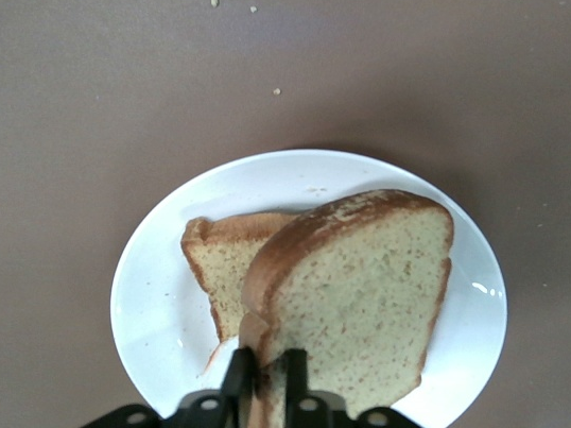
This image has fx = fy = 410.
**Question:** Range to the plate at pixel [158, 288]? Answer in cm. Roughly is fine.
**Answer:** approximately 24cm

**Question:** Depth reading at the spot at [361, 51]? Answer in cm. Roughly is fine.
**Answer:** approximately 20cm

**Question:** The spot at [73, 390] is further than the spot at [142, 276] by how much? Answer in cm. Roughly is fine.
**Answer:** approximately 7cm

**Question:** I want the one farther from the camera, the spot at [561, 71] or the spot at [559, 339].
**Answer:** the spot at [559, 339]

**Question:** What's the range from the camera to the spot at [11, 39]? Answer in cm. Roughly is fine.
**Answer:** approximately 21cm

